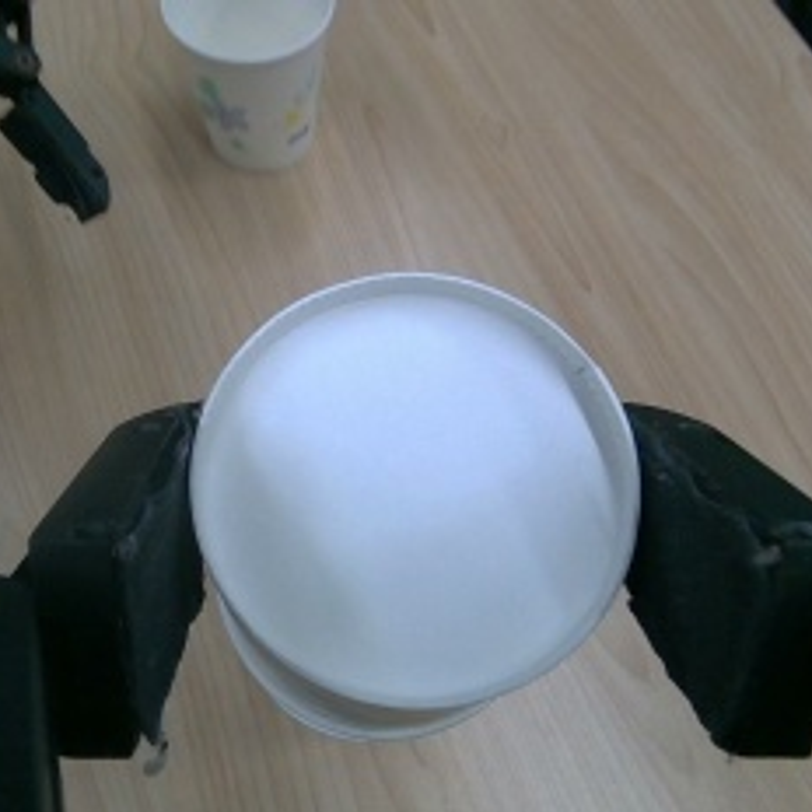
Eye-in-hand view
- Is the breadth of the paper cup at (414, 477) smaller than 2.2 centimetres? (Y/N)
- N.
